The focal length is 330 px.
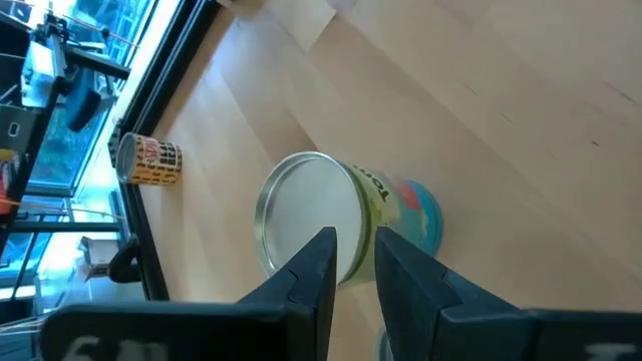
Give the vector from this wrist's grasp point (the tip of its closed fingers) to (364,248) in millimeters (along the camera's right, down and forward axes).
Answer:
(7, 8, 26)

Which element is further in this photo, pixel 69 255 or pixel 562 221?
pixel 69 255

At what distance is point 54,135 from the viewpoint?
2.84 meters

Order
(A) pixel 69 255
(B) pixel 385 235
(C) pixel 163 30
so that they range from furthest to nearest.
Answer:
(A) pixel 69 255, (C) pixel 163 30, (B) pixel 385 235

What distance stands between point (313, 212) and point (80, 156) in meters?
3.81

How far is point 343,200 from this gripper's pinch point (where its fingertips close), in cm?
3.4

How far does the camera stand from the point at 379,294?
9.6 centimetres

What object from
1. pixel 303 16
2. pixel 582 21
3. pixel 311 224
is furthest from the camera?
pixel 303 16

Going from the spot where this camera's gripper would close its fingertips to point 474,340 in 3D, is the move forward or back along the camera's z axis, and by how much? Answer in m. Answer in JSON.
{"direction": "back", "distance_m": 0.062}

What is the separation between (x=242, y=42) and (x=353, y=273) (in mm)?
330

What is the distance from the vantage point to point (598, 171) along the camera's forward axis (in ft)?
0.53

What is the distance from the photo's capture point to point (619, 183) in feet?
0.51

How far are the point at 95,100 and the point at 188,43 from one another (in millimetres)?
2419

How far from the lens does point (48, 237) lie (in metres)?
3.43

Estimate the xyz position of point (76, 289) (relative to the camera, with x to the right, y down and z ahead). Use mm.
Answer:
(-2263, 970, 2943)

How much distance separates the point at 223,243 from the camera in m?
0.35

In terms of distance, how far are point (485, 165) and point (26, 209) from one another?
4214mm

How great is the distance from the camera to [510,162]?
188 mm

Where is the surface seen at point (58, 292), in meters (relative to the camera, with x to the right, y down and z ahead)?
(-2.685, 1.103, 3.253)

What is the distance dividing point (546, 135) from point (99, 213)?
3.41 m

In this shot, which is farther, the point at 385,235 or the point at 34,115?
the point at 34,115

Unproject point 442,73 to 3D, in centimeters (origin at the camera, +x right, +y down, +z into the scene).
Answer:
(8.1, -7.4, 21.9)

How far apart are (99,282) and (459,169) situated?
10.508 feet

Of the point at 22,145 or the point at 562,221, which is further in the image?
the point at 22,145

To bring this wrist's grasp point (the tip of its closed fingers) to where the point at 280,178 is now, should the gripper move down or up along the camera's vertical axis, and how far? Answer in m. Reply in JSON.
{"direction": "up", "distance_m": 0.021}

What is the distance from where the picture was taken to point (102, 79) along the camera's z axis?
2321mm

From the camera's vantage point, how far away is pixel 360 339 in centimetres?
23.6
